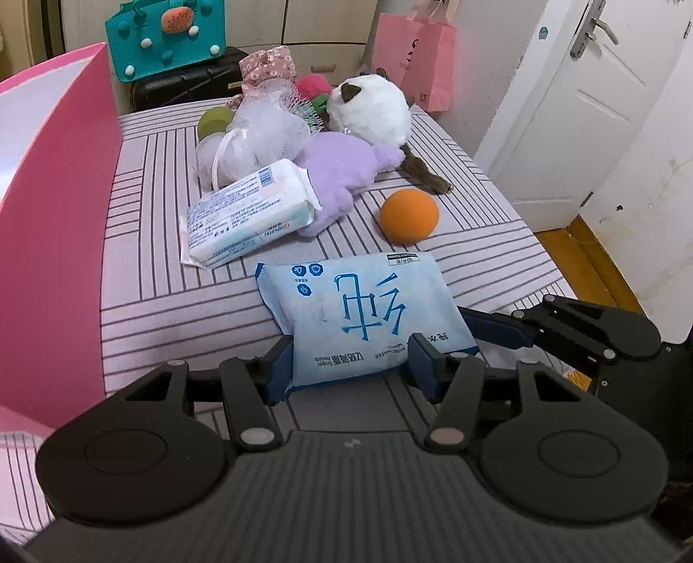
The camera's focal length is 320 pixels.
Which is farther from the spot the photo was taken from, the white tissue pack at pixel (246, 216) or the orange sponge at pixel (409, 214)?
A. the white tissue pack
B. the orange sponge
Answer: B
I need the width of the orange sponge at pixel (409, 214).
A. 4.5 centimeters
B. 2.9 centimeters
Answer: A
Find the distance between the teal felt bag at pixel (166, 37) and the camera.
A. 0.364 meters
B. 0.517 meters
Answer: B
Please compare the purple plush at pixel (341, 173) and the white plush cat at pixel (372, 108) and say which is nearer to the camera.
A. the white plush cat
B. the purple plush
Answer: B
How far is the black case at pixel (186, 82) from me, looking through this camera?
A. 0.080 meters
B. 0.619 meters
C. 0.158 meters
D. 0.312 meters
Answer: B
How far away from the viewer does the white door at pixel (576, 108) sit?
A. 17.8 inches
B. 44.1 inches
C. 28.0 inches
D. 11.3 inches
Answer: C
